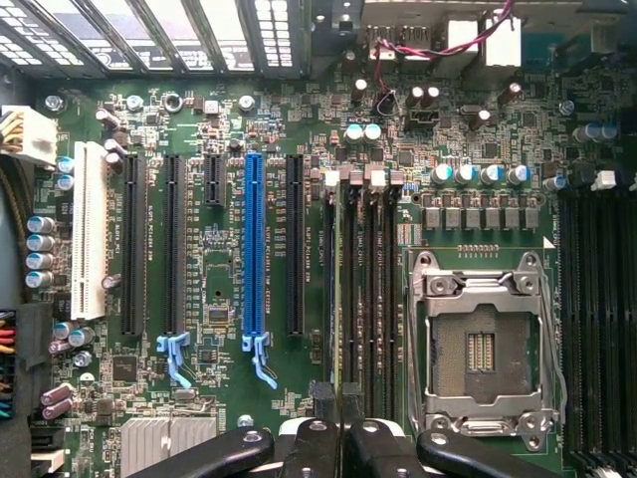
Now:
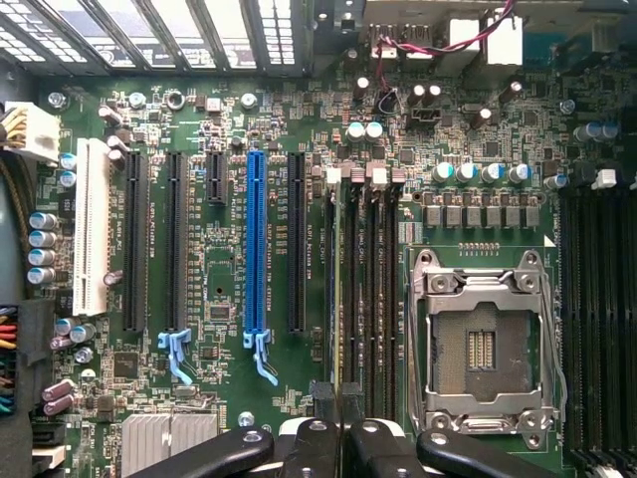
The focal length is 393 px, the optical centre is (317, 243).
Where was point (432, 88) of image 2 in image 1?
[430, 89]
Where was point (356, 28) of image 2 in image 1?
[354, 29]
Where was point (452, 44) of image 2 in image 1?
[450, 47]
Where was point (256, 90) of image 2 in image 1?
[254, 92]
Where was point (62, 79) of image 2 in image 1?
[59, 82]
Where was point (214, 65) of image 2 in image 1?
[211, 67]
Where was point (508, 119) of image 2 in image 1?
[506, 120]
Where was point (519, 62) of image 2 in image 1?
[517, 63]
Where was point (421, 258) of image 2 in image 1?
[420, 260]
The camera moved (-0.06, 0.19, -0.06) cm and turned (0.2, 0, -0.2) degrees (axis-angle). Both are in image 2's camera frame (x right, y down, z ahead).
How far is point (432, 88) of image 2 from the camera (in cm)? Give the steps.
In image 1: (430, 89)
Lens distortion: small
Corrected for the turn = (430, 89) rotated by (-0.2, 0, 0.2) degrees = (430, 91)
Disparity in y = 91 − 88 = 3 px, too small to triangulate
Depth ≈ 19.9 cm
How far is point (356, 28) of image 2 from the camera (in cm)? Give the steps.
In image 1: (354, 29)
Lens distortion: small
Corrected for the turn = (354, 29) rotated by (-0.2, 0, 0.2) degrees = (355, 31)
Disparity in y = 31 − 28 = 3 px, too small to triangulate
Depth ≈ 18.8 cm
